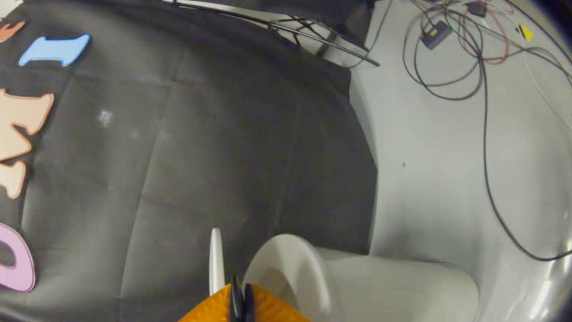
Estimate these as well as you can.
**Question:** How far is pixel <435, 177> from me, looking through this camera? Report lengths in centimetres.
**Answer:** 46.1 cm.

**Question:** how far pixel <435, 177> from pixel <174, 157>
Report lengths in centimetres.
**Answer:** 55.9 cm.

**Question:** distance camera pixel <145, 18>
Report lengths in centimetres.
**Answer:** 50.3 cm.

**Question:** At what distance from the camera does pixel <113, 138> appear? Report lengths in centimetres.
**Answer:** 44.3 cm.

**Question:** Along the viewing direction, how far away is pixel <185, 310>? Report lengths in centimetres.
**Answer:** 42.9 cm.

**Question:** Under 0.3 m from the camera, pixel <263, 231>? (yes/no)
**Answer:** No.

